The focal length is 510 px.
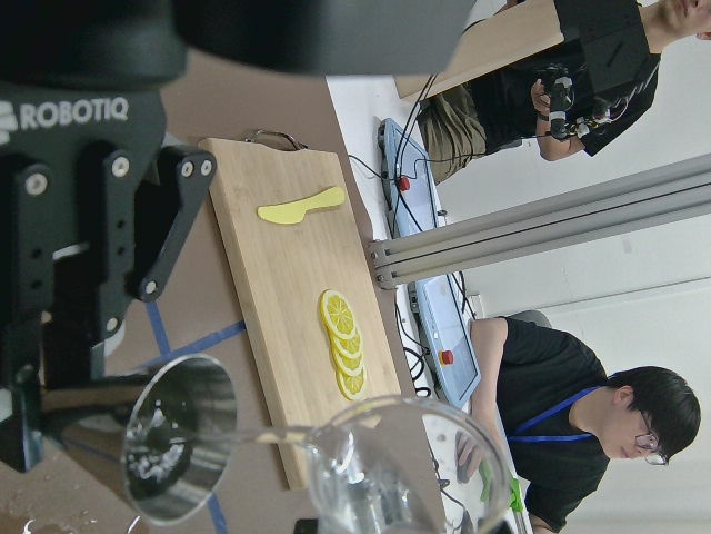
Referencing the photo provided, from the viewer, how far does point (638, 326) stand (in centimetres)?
235.1

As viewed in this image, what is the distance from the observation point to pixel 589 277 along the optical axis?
240.8 cm

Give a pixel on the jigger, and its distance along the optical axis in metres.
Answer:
(177, 444), 0.164 metres

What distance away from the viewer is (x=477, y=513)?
121 mm

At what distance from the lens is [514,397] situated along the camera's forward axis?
1426 millimetres

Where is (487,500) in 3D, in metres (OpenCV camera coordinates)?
(0.032, 0.057, 0.125)

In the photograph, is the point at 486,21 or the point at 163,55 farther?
the point at 486,21

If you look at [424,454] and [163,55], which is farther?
[424,454]

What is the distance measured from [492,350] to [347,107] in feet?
2.306

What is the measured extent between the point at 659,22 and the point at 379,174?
3.128ft

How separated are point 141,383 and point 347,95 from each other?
96.2 cm

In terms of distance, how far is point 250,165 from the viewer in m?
0.500

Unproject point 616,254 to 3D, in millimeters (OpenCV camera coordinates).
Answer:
(1182, -51, 2342)

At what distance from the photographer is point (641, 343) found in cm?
235.5

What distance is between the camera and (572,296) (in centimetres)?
245.6

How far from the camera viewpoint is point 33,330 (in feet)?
0.469

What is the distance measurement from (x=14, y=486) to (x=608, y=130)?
1585mm

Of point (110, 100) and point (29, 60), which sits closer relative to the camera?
point (29, 60)
